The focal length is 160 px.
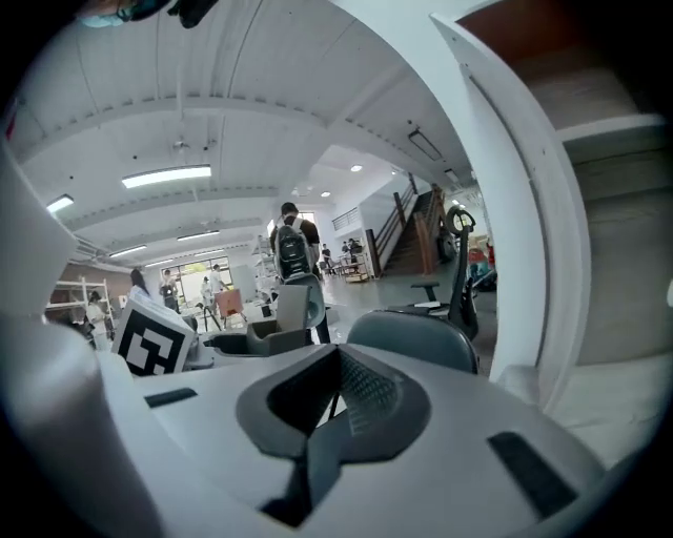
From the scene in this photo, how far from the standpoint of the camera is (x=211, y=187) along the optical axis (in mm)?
2162

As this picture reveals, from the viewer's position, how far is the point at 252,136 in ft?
5.036

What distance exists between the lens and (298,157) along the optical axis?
2264 millimetres

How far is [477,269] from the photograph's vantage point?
147.9 cm

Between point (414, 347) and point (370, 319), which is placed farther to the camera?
point (370, 319)

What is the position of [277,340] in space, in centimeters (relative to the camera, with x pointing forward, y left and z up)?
(18.4, 7.8, -9.5)

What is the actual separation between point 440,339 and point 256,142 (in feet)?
8.688

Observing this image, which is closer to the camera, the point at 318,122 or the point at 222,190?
the point at 318,122

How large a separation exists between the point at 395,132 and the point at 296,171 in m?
1.802

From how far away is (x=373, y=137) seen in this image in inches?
79.89

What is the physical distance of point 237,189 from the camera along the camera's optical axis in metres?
2.543

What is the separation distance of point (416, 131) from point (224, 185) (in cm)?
319.7

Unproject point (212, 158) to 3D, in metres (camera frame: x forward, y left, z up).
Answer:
(1.579, 1.727, 1.500)

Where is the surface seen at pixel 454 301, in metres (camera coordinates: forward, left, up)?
(0.677, -0.578, -0.170)

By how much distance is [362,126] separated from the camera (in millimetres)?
1814

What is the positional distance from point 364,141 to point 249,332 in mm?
2703

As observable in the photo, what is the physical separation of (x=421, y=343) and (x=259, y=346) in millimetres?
356

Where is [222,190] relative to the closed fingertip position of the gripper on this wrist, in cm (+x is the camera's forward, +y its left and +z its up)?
(226.6, 213.3, 146.0)

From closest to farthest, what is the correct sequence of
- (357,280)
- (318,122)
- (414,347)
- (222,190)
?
1. (414,347)
2. (318,122)
3. (222,190)
4. (357,280)

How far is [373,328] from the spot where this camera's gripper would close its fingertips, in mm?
409

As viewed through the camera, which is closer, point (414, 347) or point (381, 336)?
point (414, 347)

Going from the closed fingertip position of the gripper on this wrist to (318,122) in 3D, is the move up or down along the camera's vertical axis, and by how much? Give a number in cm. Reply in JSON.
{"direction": "up", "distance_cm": 178.1}

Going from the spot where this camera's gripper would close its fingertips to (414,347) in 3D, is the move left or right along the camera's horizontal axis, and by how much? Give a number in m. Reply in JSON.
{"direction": "right", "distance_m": 0.200}

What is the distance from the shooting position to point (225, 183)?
7.354 feet

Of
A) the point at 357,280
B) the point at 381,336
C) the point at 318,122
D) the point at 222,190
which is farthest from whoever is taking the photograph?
the point at 357,280

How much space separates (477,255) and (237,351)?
2.239 metres

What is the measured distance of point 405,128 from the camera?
1920mm
